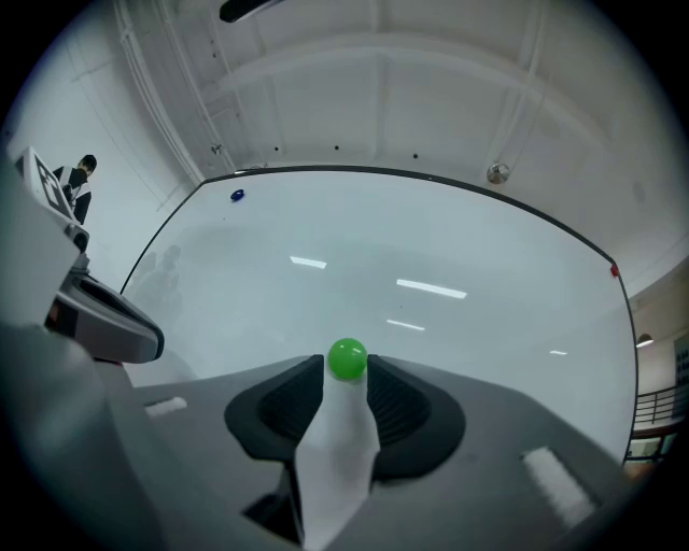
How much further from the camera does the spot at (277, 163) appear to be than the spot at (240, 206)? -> by 221 cm
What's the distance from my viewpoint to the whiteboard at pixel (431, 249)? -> I'd estimate 19 cm.
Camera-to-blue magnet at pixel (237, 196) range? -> Close to 28 cm.
